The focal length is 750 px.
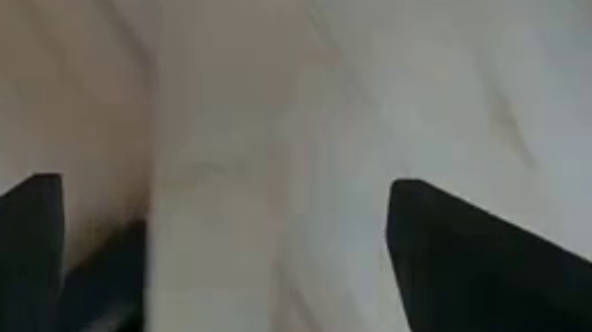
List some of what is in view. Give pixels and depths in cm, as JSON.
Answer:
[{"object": "wooden handle", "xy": [213, 8], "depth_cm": 12.1}]

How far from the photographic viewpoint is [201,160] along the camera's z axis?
0.125m

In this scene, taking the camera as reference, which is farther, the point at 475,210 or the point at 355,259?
the point at 355,259

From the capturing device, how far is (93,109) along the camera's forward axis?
0.424ft

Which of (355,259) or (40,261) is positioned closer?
(40,261)

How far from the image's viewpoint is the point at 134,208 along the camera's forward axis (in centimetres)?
13.9

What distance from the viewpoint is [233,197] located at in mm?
128

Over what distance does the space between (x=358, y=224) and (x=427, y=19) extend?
1.64 inches

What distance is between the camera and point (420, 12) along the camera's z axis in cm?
14.0

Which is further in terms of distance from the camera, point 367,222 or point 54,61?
point 367,222

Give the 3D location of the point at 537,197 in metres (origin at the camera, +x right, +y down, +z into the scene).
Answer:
(0.047, 0.005, 0.162)

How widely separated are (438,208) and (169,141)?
48 millimetres

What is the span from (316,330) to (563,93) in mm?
67

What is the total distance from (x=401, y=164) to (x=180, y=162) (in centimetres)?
4.7

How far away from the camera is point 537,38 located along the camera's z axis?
0.487ft

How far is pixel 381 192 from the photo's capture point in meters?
0.152

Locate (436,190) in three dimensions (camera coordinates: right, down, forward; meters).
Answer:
(0.018, 0.003, 0.104)

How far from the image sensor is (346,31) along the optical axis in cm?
13.7
